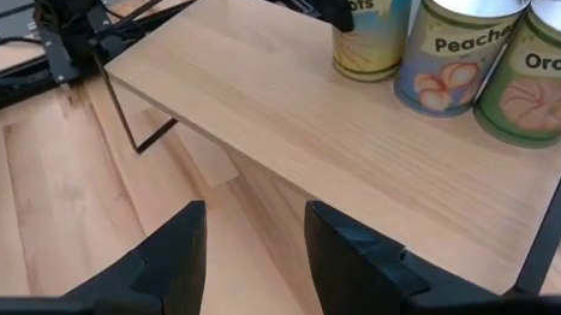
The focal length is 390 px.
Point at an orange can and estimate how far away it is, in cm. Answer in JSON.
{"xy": [553, 65], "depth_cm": 24.8}
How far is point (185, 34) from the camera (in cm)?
44.6
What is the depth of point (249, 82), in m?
0.385
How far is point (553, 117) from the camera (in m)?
0.273
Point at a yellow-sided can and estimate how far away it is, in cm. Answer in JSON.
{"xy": [372, 11], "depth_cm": 30.4}
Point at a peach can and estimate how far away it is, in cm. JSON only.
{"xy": [455, 40], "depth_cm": 27.3}
